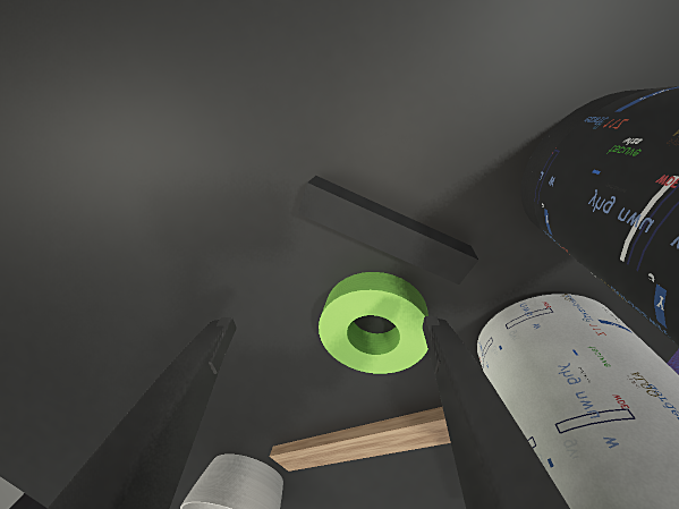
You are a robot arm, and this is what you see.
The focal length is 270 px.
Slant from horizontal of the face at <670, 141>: 90 degrees
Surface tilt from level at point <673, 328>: 89 degrees
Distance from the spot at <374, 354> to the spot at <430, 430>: 10.1 cm
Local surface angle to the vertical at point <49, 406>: 90 degrees
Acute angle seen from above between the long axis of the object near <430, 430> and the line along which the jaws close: 34 degrees
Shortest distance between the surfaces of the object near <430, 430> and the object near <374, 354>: 7.0 cm
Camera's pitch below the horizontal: 61 degrees
